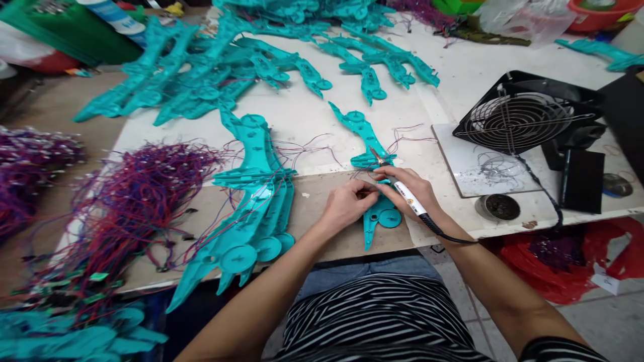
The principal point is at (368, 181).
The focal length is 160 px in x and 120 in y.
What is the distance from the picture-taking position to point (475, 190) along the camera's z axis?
1.056 ft

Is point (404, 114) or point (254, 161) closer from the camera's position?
point (254, 161)

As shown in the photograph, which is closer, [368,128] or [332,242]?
[332,242]

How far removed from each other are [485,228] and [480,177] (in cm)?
13.2

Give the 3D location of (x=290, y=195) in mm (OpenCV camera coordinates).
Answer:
(-147, 36, 299)

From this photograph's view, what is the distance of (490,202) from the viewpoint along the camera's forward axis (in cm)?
30.7

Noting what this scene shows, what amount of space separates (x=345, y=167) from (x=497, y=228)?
1.097 ft

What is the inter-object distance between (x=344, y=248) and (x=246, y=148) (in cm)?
29.4

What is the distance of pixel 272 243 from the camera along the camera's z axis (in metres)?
0.254

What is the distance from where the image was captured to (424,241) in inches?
11.33

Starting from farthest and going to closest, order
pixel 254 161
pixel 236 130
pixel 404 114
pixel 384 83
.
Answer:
pixel 384 83, pixel 404 114, pixel 236 130, pixel 254 161

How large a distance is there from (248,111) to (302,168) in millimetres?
267

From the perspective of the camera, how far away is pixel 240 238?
230 mm

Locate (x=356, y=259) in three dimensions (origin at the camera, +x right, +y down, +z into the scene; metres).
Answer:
(-0.028, 0.230, 0.357)

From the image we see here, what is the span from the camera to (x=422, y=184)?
220 millimetres

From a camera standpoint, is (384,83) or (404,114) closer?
(404,114)

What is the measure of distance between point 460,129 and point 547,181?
23.4 cm

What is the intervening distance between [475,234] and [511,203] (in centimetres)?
10.4

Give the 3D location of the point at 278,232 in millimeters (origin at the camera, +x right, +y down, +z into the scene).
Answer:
(-155, 115, 273)

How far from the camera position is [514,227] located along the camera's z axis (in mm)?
303

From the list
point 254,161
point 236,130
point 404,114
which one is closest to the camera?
point 254,161

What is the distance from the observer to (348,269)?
35.4 cm

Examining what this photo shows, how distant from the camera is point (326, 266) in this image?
1.162 ft
